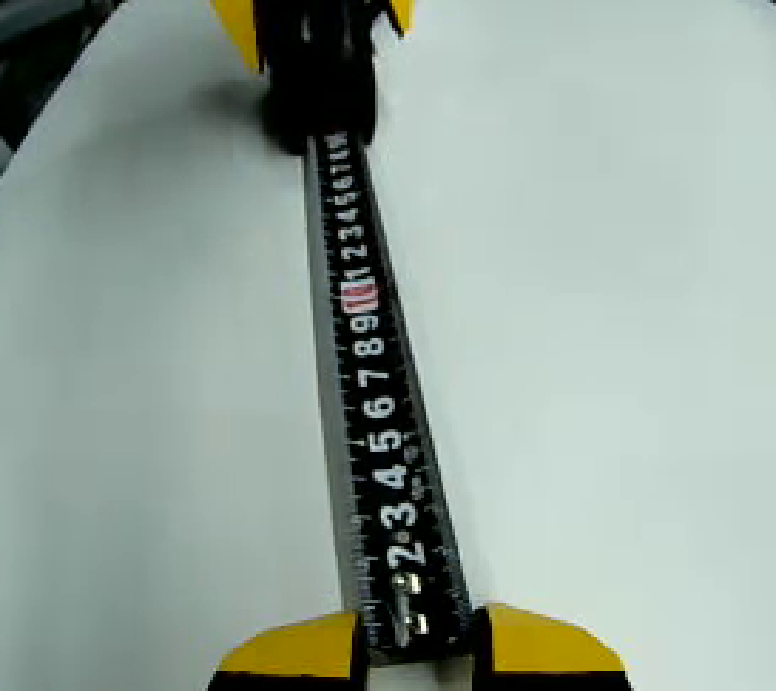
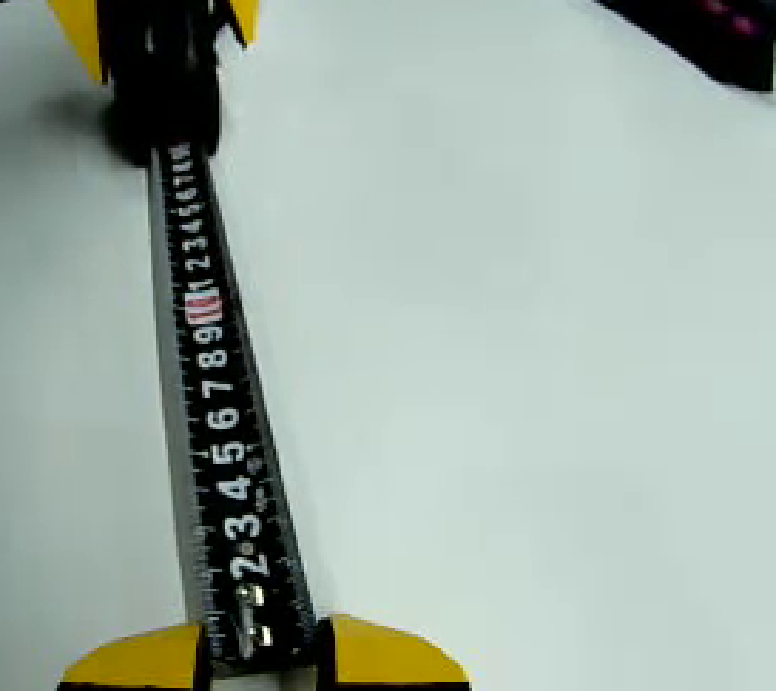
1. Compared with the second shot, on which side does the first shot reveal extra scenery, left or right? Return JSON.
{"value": "left"}
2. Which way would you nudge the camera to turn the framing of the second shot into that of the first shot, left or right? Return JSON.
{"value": "left"}
